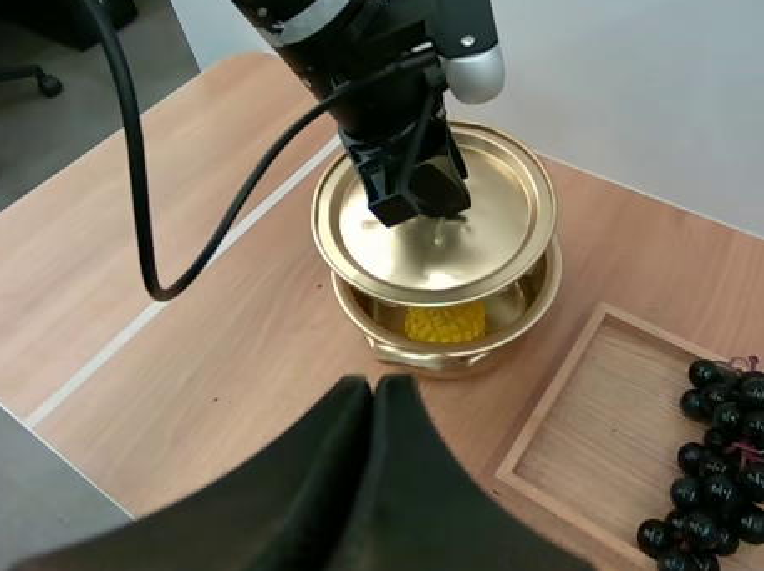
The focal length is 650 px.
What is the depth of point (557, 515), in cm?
39.0
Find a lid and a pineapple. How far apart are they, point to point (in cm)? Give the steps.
Lid: at (442, 227), depth ≈ 44.5 cm
Pineapple: at (445, 323), depth ≈ 44.8 cm
Offset in the image plane ≈ 6.6 cm
Depth offset = 44.8 - 44.5 = 0.3 cm
Straight-line distance = √(offset in the image plane² + depth offset²) = √(6.6² + 0.3²) = 6.6 cm
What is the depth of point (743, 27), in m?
0.446
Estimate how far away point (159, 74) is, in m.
2.051
